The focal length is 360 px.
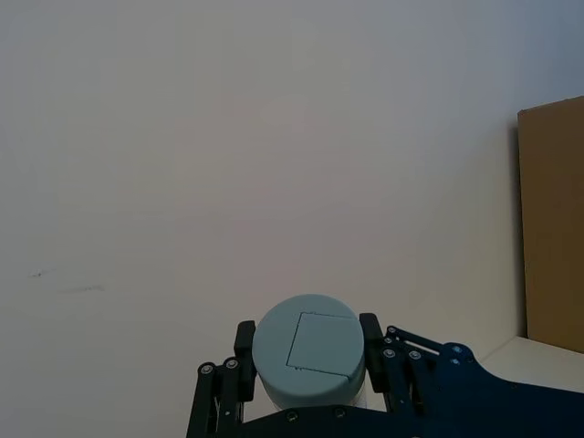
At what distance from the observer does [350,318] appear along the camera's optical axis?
174 millimetres

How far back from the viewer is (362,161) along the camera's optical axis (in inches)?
21.85

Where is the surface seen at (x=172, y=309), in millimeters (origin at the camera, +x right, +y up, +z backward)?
(-133, -106, -393)

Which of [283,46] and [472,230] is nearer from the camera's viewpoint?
[283,46]

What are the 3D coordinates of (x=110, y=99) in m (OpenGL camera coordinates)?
(-0.182, 0.113, -0.356)

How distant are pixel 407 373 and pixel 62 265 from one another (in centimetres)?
32.1

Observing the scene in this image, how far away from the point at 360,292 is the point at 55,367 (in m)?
0.396

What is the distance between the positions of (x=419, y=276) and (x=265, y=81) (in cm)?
42.1

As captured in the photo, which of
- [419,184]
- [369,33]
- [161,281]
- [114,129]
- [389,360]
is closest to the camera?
[389,360]

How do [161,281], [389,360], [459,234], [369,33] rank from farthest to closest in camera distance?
1. [459,234]
2. [369,33]
3. [161,281]
4. [389,360]

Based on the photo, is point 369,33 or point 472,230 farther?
point 472,230

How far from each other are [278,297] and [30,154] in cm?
31.0

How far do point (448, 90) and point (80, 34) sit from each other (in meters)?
0.600

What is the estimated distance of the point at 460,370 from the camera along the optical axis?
0.215m

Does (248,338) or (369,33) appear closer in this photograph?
(248,338)

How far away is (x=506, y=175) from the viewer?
81.3 cm

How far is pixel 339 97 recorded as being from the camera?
0.525 metres

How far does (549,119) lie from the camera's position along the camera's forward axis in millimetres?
747

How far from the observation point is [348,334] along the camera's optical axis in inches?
6.64

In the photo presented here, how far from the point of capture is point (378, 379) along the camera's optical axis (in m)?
0.163

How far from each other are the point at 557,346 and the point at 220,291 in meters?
0.800

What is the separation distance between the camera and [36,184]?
323mm

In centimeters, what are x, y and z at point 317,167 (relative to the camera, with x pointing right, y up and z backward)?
(3.3, 6.5, -50.6)
